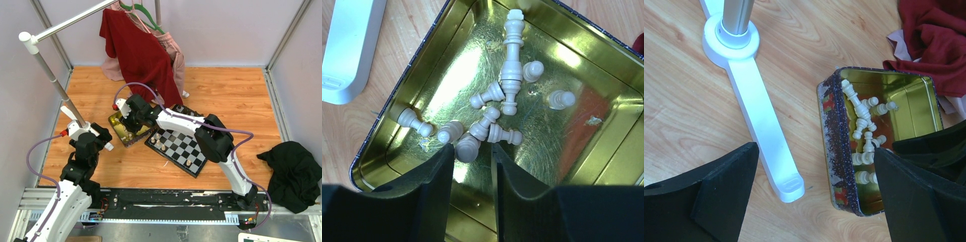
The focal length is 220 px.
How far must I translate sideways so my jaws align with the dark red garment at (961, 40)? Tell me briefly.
Close to 214 mm right.
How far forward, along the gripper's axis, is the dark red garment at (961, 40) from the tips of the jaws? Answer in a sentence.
That'd be 223 mm.
